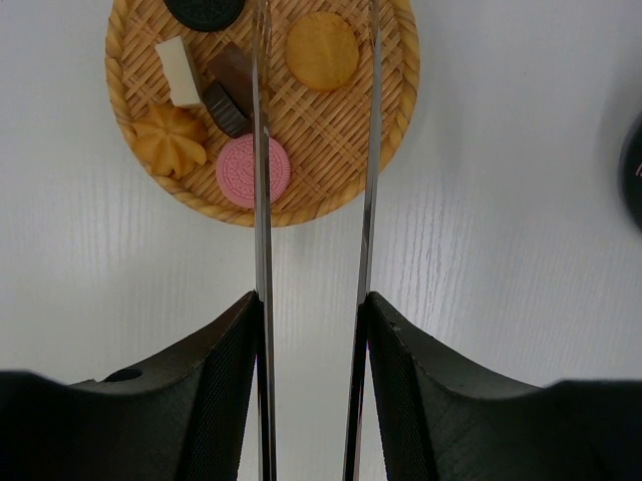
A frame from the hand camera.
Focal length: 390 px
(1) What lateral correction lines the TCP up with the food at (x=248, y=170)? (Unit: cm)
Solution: 3.8 centimeters left.
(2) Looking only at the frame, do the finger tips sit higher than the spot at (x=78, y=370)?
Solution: Yes.
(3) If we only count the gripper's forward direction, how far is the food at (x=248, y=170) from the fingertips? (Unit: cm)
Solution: 10.0 centimeters.
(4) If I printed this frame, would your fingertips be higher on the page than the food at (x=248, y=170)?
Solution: No.
